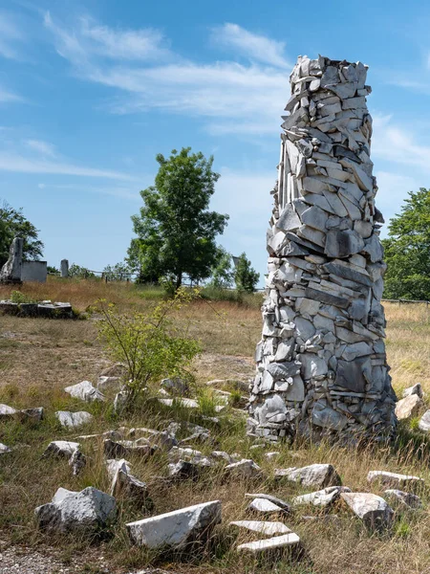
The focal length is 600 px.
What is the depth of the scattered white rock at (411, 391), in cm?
1000.8
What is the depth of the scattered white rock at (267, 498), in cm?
456.2
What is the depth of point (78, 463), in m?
5.199
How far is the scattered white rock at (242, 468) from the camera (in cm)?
525.0
